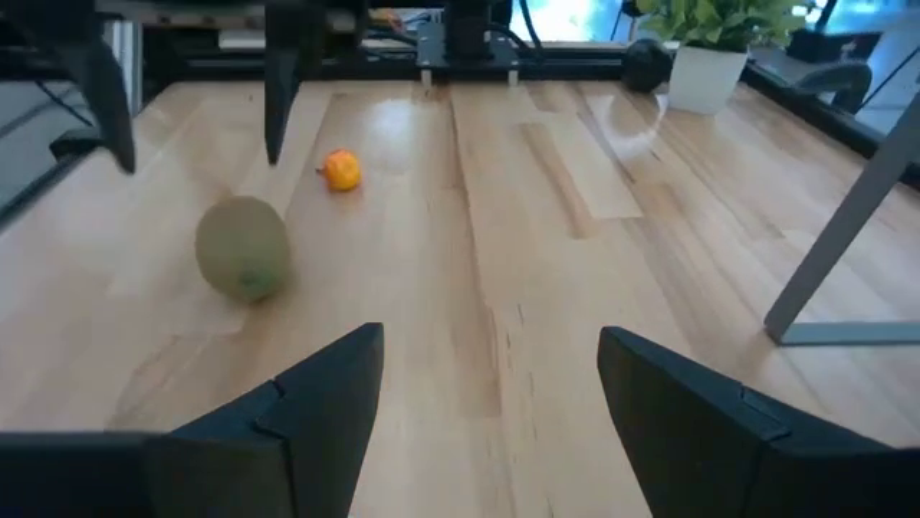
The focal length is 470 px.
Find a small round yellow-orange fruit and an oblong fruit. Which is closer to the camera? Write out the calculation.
Small round yellow-orange fruit: at (339, 171), depth ≈ 36.5 cm
Oblong fruit: at (240, 235), depth ≈ 25.5 cm
Comparison: 25.5 < 36.5
Closer to the camera: oblong fruit
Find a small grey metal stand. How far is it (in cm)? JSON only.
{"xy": [854, 333], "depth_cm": 26.9}
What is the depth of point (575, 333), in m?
0.266
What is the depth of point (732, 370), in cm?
24.7
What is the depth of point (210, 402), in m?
0.227
